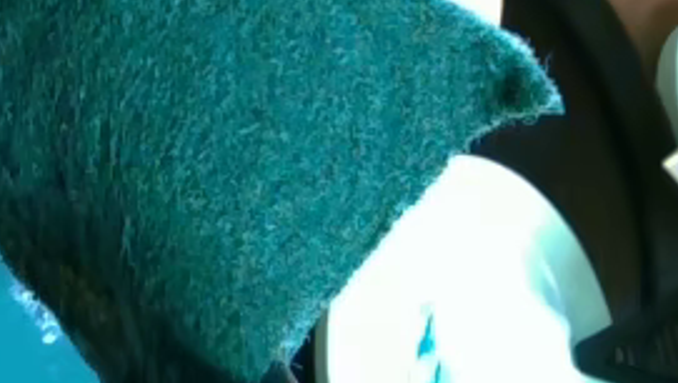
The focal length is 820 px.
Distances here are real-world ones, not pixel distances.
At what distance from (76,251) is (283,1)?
36 millimetres

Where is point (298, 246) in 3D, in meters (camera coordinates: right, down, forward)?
(-0.005, 0.006, 0.087)

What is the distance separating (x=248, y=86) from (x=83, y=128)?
0.062 feet

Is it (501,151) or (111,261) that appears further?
(501,151)

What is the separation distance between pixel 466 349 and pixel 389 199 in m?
0.32

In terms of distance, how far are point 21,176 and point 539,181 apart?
15.87 inches

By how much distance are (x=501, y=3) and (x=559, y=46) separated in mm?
52

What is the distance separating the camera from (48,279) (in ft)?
0.30

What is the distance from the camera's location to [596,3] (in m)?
0.51

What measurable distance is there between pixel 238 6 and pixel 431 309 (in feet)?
1.02

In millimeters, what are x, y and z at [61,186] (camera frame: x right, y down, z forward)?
(-31, 0, 87)

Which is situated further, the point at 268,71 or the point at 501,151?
the point at 501,151

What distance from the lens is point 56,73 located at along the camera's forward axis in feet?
0.28

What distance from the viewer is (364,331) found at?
35.5cm

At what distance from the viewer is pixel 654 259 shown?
0.52 metres

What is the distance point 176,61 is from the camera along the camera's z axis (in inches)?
3.36

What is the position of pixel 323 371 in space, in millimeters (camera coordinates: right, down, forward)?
(-7, 68, 321)

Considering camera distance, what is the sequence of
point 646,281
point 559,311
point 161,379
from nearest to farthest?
1. point 161,379
2. point 559,311
3. point 646,281

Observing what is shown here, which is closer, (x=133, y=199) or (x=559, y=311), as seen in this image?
(x=133, y=199)

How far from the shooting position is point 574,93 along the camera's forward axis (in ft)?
1.65

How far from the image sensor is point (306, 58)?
8.7cm

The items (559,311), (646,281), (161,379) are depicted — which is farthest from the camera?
(646,281)

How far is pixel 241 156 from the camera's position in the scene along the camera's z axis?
0.281 feet
